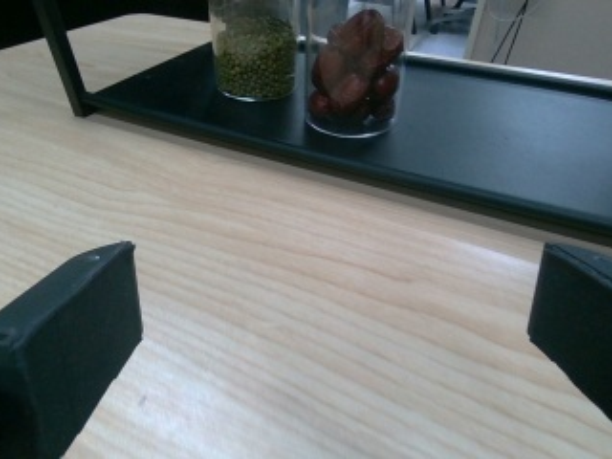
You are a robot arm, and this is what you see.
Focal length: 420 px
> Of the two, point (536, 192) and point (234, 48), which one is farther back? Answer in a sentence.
The more distant is point (234, 48).
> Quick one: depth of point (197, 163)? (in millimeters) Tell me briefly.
Maybe 256 mm.
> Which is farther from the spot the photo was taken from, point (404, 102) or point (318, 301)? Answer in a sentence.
It would be point (404, 102).
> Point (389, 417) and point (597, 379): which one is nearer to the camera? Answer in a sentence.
The closer one is point (597, 379).
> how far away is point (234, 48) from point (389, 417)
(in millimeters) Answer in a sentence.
That's roughly 255 mm.
